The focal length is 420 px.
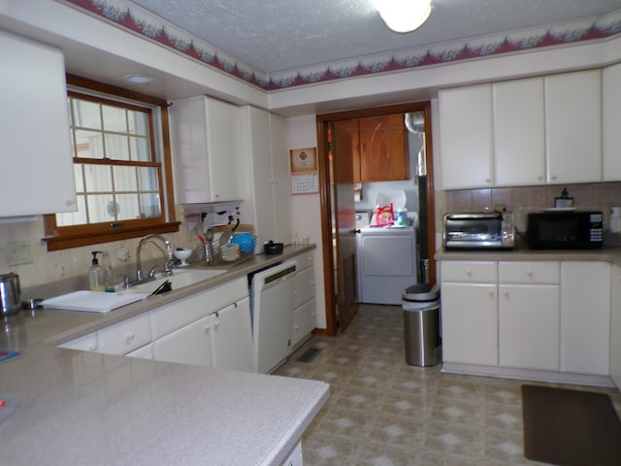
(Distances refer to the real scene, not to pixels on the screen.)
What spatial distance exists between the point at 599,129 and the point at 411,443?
2324 millimetres

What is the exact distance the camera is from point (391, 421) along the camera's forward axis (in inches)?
94.7

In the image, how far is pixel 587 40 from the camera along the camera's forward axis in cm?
265

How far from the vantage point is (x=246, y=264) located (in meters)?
2.88

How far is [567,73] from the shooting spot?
2.79 metres

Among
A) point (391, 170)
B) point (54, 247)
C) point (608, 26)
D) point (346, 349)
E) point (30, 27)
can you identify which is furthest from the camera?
point (391, 170)

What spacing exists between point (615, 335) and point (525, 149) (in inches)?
51.4

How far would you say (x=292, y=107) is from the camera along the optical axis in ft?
11.4

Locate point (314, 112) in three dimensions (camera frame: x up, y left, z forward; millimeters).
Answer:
(1069, -39, 3699)

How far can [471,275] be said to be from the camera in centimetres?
288

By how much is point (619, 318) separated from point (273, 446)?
2551 mm

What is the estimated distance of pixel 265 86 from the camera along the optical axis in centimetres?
346

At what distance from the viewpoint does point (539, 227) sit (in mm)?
2857

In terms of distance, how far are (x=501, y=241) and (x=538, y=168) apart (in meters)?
0.57

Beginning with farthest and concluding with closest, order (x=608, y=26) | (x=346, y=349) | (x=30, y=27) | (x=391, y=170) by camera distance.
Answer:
(x=391, y=170)
(x=346, y=349)
(x=608, y=26)
(x=30, y=27)

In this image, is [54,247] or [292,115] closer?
[54,247]

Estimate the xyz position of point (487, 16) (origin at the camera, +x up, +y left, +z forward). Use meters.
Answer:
(1.29, -1.06, 2.50)

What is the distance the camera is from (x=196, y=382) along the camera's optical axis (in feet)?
3.42

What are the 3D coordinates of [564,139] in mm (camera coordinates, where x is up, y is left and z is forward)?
(634, -1717, 2828)

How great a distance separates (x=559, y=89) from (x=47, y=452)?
10.7ft

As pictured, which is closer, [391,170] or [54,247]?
[54,247]

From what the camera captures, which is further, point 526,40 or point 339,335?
point 339,335

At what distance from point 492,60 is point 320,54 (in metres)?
1.18
